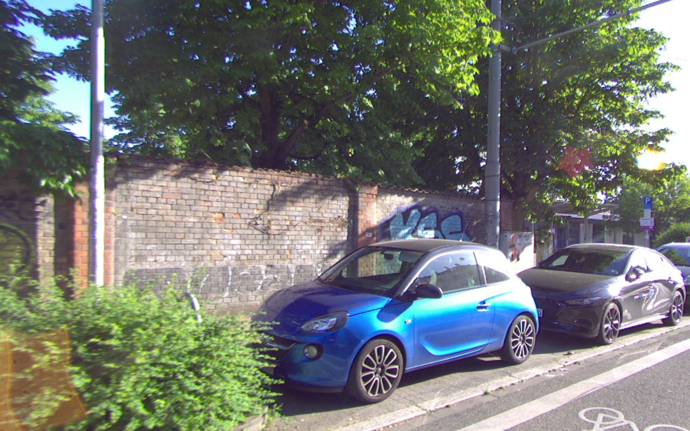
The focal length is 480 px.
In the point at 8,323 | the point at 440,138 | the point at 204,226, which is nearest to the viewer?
the point at 8,323

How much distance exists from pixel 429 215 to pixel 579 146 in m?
4.62

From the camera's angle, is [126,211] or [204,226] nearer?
[126,211]

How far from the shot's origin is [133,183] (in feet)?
21.8

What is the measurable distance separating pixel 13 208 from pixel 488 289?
221 inches

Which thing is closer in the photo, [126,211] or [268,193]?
[126,211]

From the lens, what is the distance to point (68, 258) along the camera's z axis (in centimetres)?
617

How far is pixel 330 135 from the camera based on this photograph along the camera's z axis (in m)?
10.2

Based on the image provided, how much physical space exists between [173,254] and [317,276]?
2.39m

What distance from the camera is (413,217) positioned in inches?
388

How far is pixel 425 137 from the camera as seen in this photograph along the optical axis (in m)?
15.3

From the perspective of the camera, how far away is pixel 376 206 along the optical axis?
30.1 feet

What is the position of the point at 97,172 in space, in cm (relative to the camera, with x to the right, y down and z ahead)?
(-303, -51, 611)

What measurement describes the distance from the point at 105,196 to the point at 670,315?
949 centimetres

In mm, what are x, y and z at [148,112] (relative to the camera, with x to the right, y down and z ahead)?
(-2922, -1470, 7402)

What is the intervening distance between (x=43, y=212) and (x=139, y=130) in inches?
858

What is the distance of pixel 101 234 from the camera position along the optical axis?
6.31m

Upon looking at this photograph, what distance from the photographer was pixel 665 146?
1313 cm

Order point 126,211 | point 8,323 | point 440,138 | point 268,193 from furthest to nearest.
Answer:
1. point 440,138
2. point 268,193
3. point 126,211
4. point 8,323

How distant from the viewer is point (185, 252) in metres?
7.05

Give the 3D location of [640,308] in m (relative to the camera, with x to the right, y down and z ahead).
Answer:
(4.76, 1.43, 7.37)

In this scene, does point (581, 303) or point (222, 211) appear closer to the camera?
point (581, 303)

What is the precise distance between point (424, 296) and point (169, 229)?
3960mm
